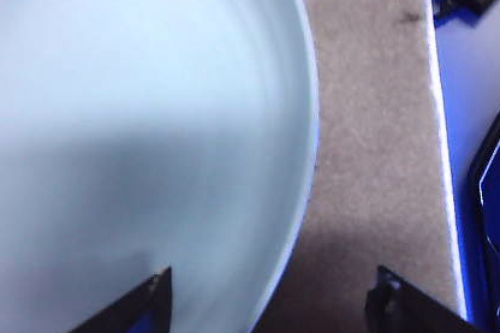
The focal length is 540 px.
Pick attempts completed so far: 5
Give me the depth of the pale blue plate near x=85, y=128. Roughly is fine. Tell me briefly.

Approximately 8 inches.

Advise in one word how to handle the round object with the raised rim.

Gently

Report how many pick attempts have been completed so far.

5 pick attempts have been completed so far.

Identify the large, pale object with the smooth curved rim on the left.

It is a plate.

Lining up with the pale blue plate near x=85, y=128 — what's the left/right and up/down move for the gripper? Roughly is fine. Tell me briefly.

The offset is 3 inches left and 1 inch up.

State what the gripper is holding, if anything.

The gripper is not holding anything.

